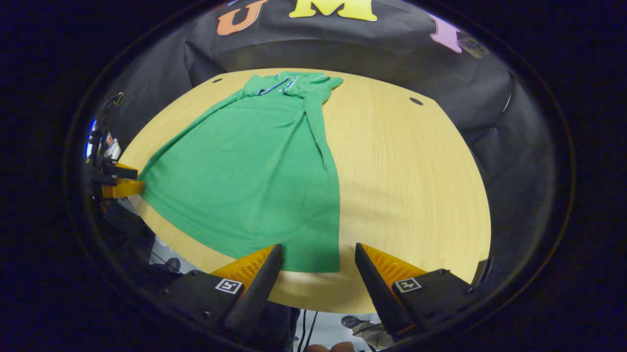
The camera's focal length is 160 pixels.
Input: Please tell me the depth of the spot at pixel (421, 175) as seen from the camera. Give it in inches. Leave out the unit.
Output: 8
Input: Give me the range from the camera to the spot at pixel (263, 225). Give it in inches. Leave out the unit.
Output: 6
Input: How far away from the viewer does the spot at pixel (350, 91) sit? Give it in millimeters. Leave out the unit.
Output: 371
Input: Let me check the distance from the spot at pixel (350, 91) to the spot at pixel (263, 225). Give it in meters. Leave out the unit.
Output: 0.43
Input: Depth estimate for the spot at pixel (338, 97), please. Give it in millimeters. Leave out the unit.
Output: 341
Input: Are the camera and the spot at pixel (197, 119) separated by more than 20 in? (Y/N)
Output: N
